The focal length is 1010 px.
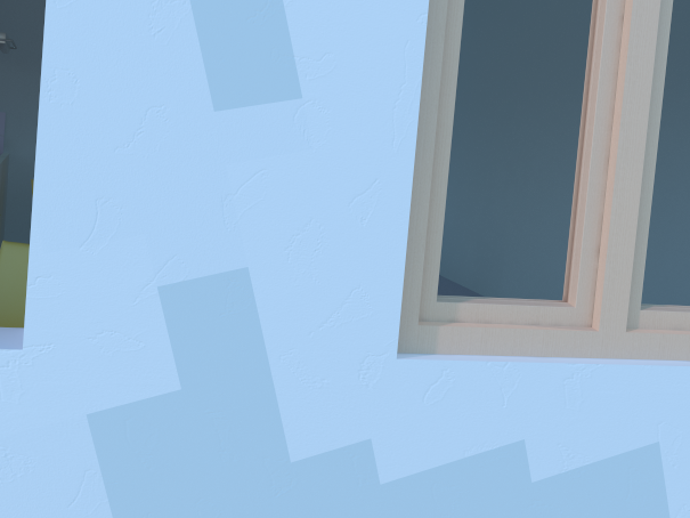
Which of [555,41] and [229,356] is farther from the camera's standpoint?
[555,41]

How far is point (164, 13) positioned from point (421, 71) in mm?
537

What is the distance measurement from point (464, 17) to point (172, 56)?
23.5ft

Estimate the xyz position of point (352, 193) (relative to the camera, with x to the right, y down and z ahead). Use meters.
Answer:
(0.02, -0.13, 2.07)

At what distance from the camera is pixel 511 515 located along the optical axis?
2.28 metres

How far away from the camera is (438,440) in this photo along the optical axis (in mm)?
2205

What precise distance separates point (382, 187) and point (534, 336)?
1.69 feet

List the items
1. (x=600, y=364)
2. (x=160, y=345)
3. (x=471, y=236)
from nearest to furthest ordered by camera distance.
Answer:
(x=160, y=345) → (x=600, y=364) → (x=471, y=236)

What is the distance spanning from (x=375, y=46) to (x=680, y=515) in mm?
1299

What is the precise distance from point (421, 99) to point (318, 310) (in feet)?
1.63

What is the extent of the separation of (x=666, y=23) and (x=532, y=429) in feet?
3.18

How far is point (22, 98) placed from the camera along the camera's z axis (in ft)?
25.9

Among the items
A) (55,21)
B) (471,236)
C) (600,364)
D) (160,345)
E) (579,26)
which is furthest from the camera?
(471,236)

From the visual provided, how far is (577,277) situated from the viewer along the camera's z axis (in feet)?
7.68

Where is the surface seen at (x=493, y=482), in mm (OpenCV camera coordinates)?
(323, 485, 2256)

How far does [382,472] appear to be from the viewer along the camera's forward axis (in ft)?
7.15

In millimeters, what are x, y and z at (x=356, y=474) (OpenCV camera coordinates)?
(23, 451, 2162)

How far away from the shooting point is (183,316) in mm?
2008

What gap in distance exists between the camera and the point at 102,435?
2.00m

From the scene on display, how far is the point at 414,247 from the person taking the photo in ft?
7.17

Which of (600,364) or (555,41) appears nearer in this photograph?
(600,364)

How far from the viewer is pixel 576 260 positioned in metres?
2.34
